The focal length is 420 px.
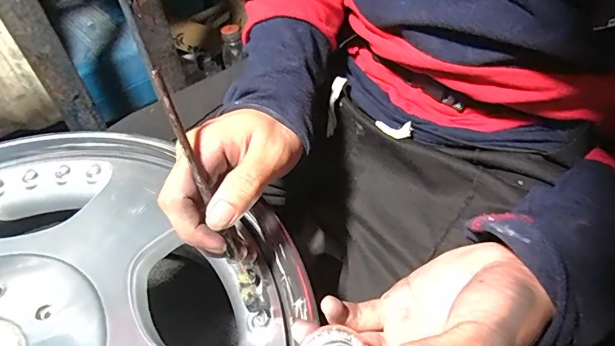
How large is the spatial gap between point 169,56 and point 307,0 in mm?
418

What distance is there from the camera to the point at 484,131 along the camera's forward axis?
347mm

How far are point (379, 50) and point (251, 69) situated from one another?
0.366 feet

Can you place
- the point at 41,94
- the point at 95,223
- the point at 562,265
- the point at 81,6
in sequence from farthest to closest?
the point at 81,6 → the point at 41,94 → the point at 95,223 → the point at 562,265

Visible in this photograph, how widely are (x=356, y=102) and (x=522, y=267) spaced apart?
0.694 feet

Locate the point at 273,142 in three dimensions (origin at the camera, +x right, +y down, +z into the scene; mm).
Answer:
(-22, -20, 272)

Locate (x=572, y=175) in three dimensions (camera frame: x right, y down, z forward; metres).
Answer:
(0.193, 0.002, 0.306)

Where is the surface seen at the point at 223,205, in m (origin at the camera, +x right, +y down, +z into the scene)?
(-0.050, 0.019, 0.252)

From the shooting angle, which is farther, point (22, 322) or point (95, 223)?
point (95, 223)

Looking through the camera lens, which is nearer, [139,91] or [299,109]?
[299,109]

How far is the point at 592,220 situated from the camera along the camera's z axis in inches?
10.18

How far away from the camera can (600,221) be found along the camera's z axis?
0.258 m

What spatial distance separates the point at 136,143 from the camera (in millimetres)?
406

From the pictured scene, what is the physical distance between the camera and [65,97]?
58.8 cm

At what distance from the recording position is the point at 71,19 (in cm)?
82.4

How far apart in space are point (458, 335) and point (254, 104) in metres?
0.193

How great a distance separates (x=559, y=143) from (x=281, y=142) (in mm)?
218

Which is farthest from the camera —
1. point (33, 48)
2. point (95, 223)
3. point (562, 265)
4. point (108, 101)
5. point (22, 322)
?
point (108, 101)

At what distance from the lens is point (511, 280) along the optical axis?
8.98 inches

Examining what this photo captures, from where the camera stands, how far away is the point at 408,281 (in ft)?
0.919

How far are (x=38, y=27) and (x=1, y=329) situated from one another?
391mm

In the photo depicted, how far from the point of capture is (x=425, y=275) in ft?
0.909

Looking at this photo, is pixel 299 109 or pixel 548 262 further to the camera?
pixel 299 109
